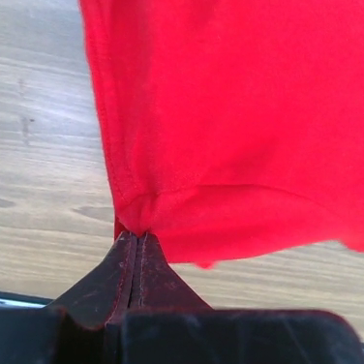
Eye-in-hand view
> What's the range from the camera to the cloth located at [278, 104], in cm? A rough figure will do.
26 cm
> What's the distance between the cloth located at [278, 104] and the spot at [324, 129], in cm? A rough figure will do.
4 cm
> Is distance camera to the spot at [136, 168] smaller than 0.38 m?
Yes
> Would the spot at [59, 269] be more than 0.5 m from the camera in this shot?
No
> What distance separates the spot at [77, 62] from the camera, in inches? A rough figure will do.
10 in
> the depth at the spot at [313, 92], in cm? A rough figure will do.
26 cm
